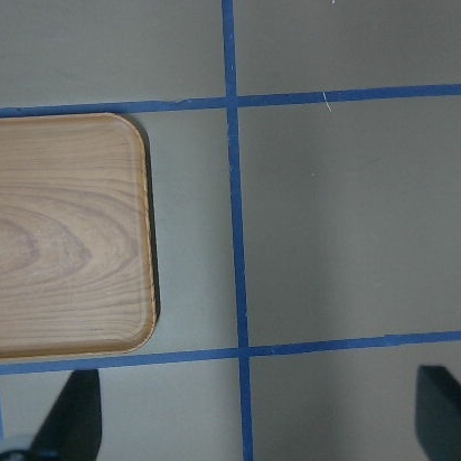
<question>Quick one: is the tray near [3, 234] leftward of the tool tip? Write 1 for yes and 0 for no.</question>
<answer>1</answer>
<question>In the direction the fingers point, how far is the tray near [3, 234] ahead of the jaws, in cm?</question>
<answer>31.9 cm</answer>
